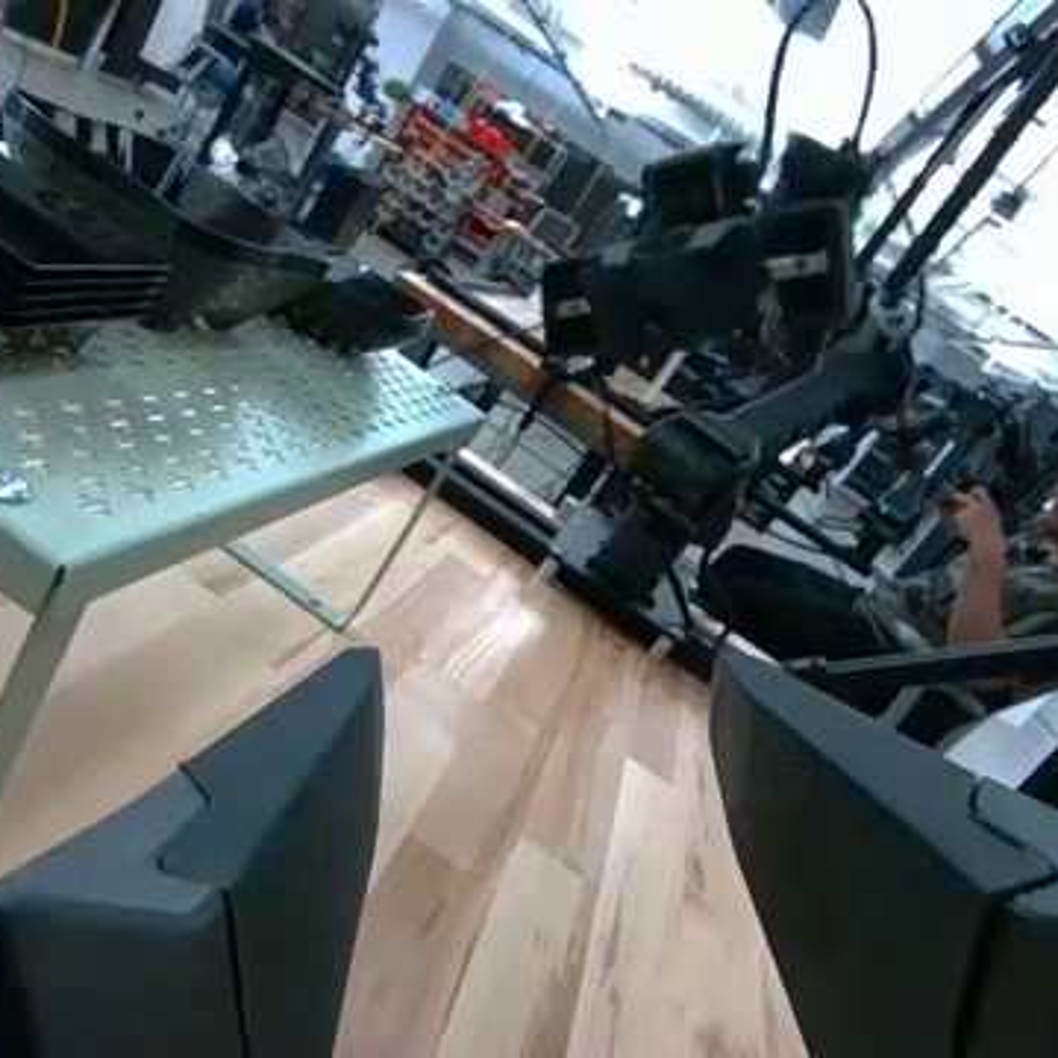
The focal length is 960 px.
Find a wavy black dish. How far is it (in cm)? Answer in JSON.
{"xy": [242, 277], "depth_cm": 32.3}
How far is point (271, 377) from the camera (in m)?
0.339
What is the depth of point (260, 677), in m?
0.406
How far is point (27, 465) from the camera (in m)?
0.199
